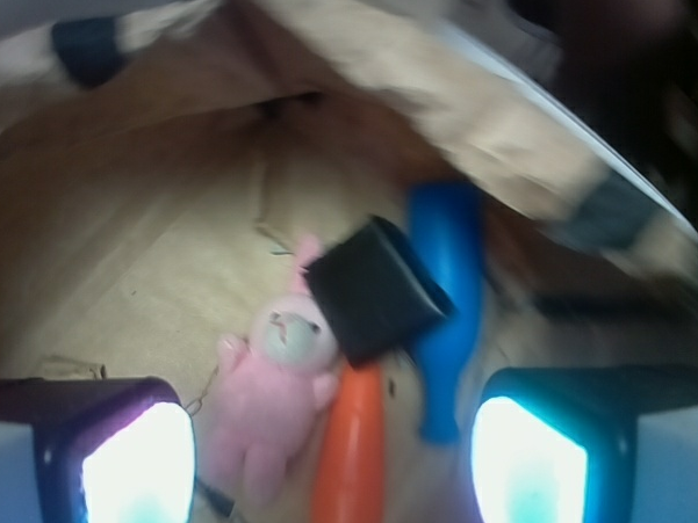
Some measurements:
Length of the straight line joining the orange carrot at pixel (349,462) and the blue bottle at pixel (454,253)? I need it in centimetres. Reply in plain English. Just about 9cm.
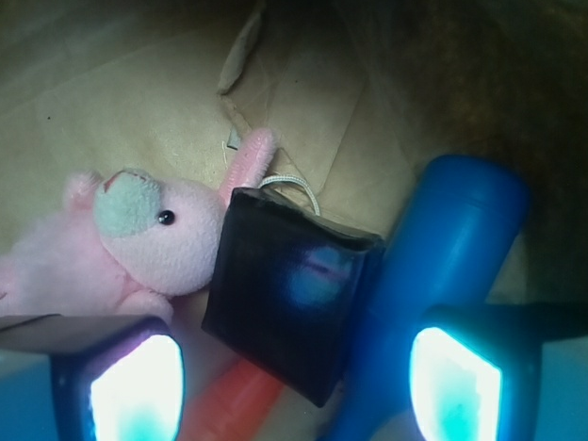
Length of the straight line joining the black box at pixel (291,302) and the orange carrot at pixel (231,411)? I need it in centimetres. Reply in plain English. Just about 4cm.
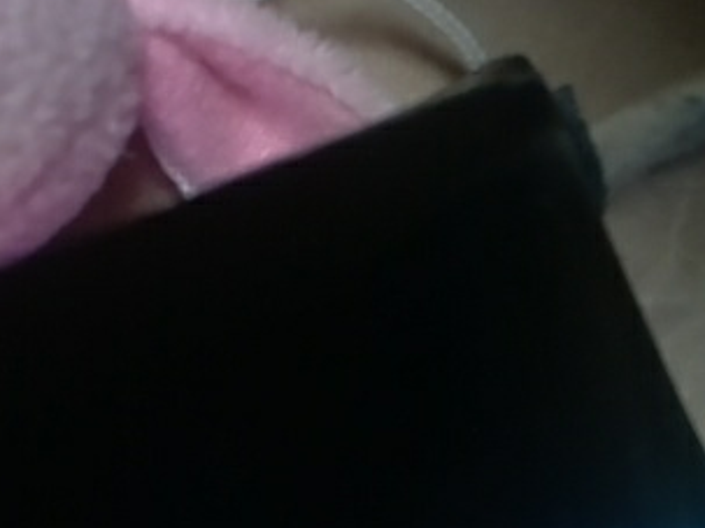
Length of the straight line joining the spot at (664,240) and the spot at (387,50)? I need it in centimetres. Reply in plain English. Just about 3cm.
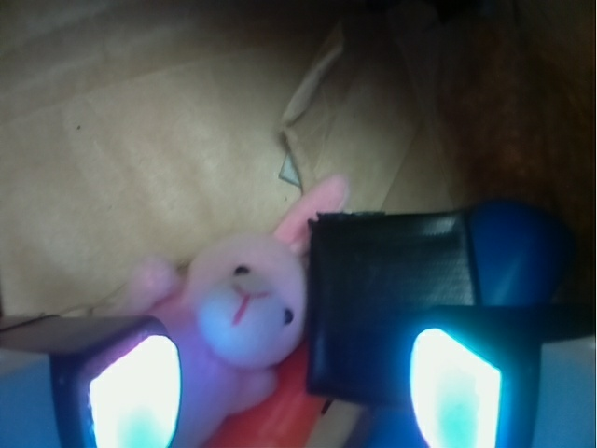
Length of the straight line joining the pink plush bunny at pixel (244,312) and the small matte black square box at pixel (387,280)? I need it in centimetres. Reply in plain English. Just about 4cm.
